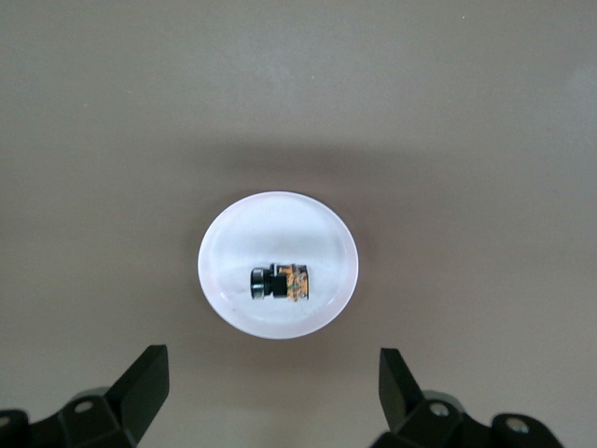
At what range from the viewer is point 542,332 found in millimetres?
468

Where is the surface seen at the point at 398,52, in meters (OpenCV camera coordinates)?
(0.101, -0.177, 0.368)

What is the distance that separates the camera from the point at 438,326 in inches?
18.27

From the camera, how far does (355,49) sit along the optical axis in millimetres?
367

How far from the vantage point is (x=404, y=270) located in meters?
0.441

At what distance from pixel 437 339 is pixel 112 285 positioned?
0.419m

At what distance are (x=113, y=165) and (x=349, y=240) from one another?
0.908 feet

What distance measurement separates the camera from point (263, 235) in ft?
1.390

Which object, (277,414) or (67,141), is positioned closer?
(67,141)

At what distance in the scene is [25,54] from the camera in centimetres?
36.5

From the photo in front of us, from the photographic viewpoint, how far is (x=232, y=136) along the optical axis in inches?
15.42

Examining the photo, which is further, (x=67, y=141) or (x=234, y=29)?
(x=67, y=141)

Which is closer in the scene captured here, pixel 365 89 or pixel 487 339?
pixel 365 89

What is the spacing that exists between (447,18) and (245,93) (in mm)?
217

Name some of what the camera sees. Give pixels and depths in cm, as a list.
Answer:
- plate [277,210]: 41.3 cm
- switch [281,283]: 41.2 cm

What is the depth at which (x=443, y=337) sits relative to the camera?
469 mm

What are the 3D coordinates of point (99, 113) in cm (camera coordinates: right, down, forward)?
(-21.5, -12.0, 38.3)

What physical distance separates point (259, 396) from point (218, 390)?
57mm
